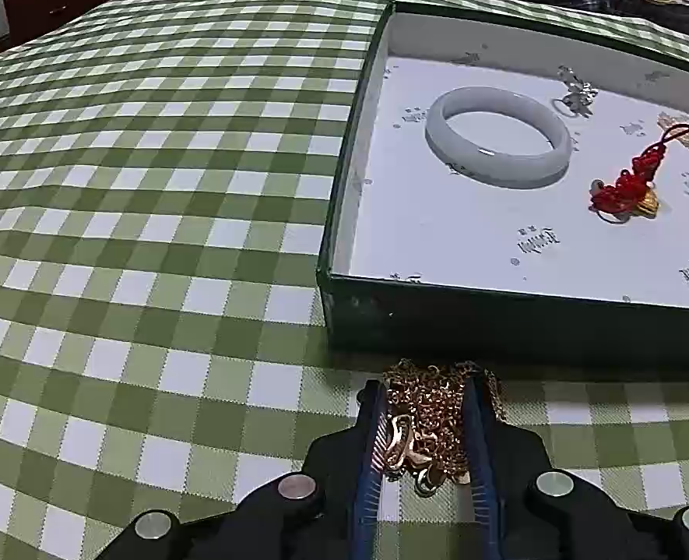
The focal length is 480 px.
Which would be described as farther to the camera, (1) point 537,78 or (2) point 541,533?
(1) point 537,78

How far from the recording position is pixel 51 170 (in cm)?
20.4

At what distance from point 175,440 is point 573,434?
0.377 feet

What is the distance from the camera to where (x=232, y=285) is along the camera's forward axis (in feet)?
0.524

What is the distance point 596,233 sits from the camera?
0.566ft

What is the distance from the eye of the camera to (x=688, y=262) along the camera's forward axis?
16.3 centimetres

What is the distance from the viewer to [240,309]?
0.503 feet

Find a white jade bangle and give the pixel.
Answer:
(497,137)

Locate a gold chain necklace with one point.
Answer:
[425, 417]

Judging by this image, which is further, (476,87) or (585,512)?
(476,87)

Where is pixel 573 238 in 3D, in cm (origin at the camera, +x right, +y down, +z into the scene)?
(8.8, -1.6, 17.0)

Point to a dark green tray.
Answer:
[577, 320]

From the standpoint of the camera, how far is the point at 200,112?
0.755 feet

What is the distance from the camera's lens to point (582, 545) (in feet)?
0.187

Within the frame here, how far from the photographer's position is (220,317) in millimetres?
152

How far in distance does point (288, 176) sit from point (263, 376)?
91 millimetres

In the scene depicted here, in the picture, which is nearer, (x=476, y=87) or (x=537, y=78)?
(x=476, y=87)

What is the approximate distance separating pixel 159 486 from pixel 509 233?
0.147 meters

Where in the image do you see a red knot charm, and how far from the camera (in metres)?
(627, 191), 0.175 metres

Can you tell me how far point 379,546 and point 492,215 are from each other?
0.417 ft

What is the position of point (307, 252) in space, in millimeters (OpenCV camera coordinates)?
(-13, -10, 168)
